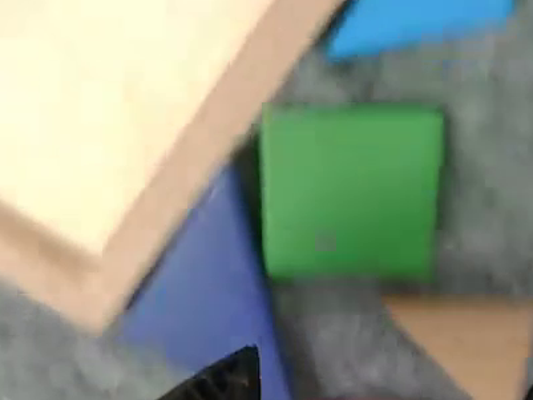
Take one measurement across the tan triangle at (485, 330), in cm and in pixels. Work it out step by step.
Actual span ≈ 2.4 cm
Edges: (444, 370), (518, 299)
Apparent span = √((518 - 444)² + (370 - 299)²) = 103 px
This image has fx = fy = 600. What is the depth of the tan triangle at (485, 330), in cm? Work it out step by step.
Distance from the camera = focal length · actual span / apparent span = 600 · 2.4 / 103 = 14.0 cm
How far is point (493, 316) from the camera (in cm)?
13.6
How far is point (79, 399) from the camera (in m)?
0.153
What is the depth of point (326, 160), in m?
0.121
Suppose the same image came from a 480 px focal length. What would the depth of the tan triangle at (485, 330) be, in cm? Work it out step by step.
Distance from the camera = focal length · actual span / apparent span = 480 · 2.4 / 103 = 11.2 cm
